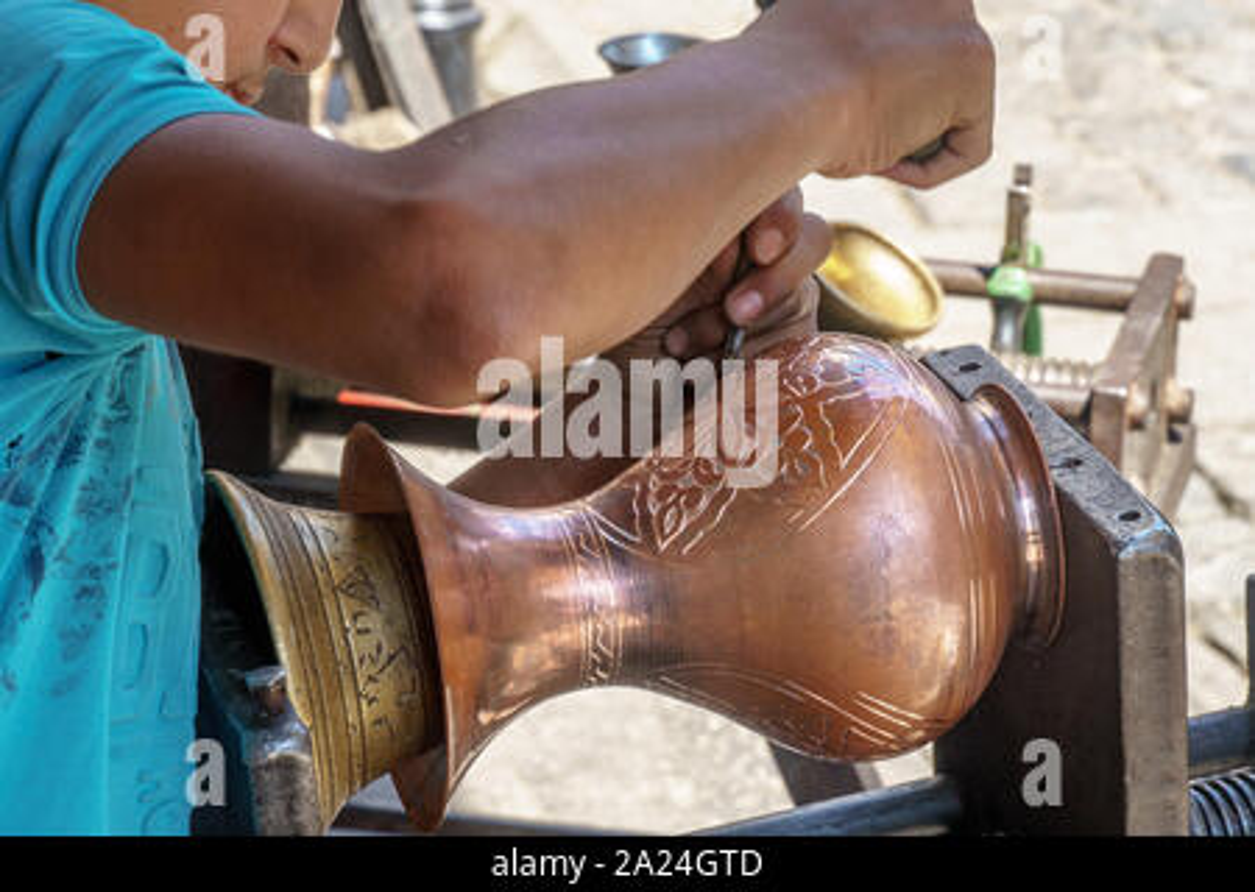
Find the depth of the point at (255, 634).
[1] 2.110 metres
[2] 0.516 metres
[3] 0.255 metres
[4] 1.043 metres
[4] 1.043 metres
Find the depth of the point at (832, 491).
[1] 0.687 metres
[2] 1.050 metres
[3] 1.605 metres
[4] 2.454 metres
[2] 1.050 metres
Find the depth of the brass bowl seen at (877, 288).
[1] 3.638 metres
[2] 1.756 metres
[2] 1.756 metres
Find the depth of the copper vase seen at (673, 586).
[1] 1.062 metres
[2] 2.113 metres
[1] 1.062 metres
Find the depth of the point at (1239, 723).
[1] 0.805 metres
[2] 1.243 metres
[2] 1.243 metres
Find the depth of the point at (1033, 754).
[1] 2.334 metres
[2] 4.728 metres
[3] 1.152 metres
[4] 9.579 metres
[3] 1.152 metres
